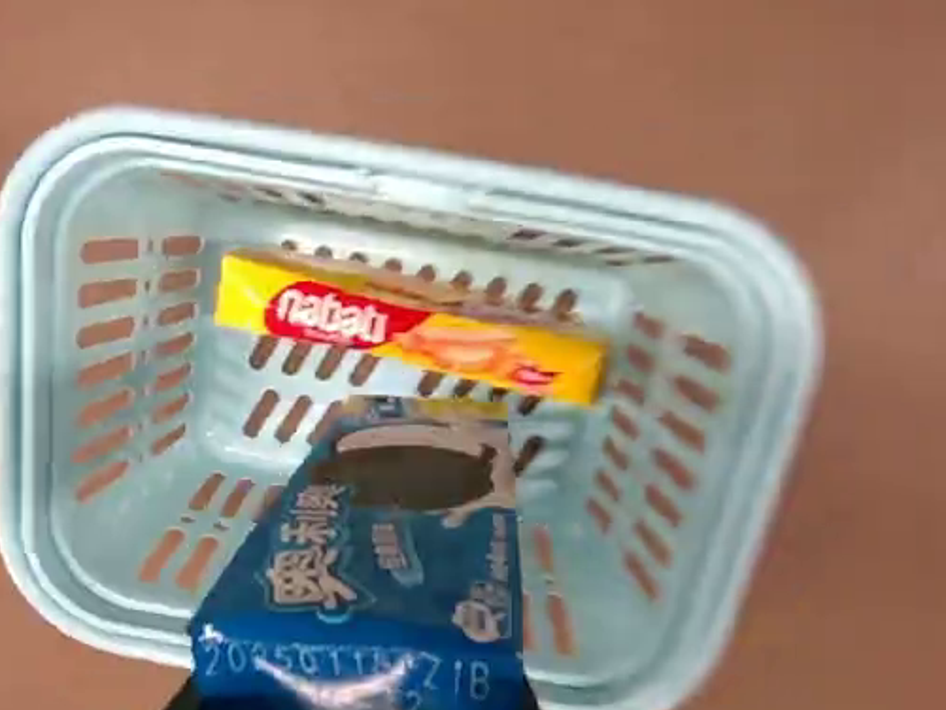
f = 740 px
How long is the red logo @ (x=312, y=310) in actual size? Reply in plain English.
From one end to the other, the red logo @ (x=312, y=310) is roughly 2.9 inches.
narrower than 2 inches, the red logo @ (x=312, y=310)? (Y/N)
Y
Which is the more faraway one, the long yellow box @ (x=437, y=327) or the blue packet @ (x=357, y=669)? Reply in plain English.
Between the long yellow box @ (x=437, y=327) and the blue packet @ (x=357, y=669), the greater distance from the camera belongs to the long yellow box.
